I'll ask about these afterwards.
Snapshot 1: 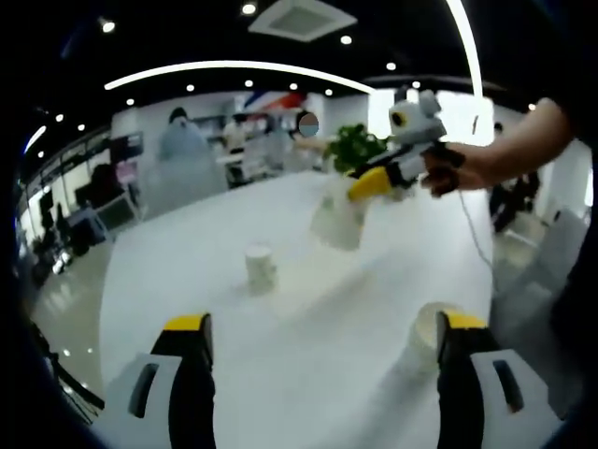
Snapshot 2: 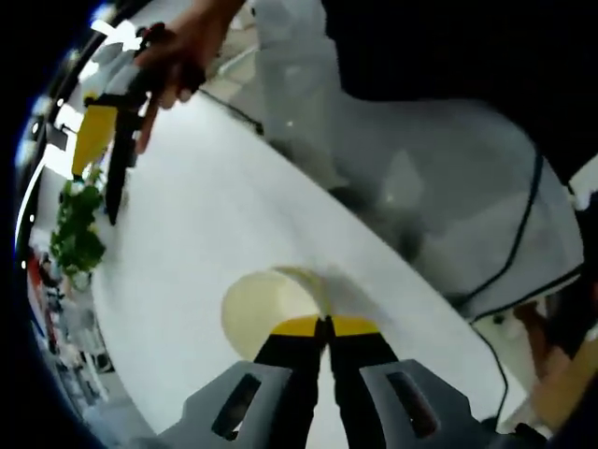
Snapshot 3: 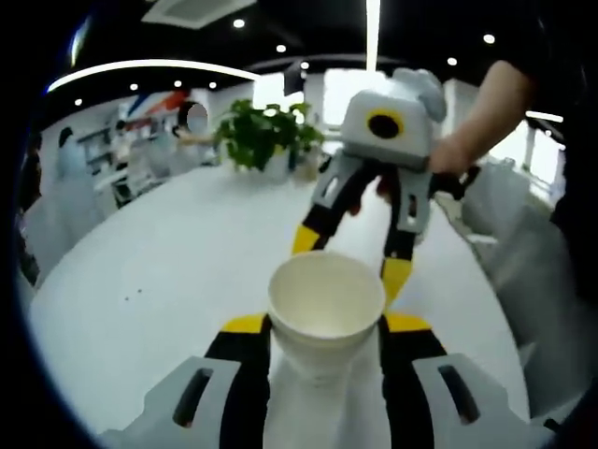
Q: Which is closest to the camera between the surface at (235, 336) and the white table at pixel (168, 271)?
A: surface at (235, 336)
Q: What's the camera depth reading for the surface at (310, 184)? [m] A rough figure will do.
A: 0.64
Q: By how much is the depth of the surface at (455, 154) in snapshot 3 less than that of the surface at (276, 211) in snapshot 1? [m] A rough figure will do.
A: 0.54
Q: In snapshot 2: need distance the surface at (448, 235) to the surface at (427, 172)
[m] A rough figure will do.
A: 0.07
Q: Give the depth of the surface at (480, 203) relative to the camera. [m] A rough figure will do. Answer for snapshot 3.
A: 0.99
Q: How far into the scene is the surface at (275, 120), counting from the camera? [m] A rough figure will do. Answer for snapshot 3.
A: 0.51
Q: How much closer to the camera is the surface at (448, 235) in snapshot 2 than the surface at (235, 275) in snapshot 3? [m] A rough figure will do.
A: 0.10
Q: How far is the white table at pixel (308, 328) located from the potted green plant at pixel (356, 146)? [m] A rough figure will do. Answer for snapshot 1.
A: 0.63
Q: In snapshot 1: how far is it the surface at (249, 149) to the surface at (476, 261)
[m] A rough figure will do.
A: 2.69
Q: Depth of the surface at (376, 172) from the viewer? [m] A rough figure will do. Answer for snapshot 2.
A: 0.22
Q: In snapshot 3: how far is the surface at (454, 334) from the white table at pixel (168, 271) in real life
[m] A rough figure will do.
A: 0.45
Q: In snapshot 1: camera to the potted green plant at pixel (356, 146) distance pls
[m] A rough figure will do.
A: 0.69
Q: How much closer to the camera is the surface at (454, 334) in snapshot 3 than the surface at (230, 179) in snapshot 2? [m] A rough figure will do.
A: 0.11
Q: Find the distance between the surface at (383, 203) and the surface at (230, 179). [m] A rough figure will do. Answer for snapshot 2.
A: 0.24
